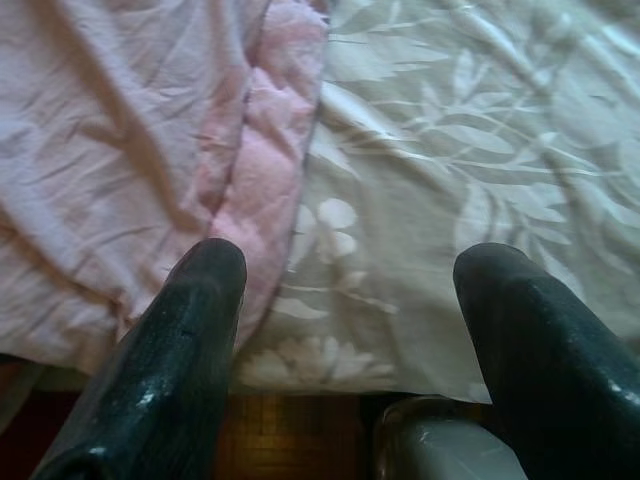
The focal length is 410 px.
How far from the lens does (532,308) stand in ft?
0.224

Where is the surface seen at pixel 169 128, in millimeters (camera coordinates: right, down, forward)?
(-84, -62, 221)

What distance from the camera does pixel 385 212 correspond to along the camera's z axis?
0.250 m

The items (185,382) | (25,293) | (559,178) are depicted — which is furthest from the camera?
(559,178)

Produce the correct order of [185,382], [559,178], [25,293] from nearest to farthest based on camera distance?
1. [185,382]
2. [25,293]
3. [559,178]

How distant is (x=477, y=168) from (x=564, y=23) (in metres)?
0.113

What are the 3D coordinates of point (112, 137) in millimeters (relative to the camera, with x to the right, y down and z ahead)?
(-117, -58, 223)

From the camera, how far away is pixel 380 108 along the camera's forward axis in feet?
0.845

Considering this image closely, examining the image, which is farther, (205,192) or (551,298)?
(205,192)

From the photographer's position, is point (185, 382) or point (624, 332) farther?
point (624, 332)

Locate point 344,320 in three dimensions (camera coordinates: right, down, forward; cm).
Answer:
(1.4, 5.1, 25.6)

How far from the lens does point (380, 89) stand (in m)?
0.260

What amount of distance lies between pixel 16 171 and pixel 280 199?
14.1 centimetres

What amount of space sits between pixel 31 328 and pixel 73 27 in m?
0.166

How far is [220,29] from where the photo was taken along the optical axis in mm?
229

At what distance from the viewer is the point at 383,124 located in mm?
256

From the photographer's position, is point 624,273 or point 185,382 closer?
point 185,382

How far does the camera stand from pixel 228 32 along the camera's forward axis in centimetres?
23.1

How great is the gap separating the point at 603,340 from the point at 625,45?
0.280m

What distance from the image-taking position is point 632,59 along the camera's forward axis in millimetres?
249

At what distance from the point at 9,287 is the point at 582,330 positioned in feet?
0.839

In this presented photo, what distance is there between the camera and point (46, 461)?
49 millimetres

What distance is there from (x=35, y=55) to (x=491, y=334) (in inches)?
10.82
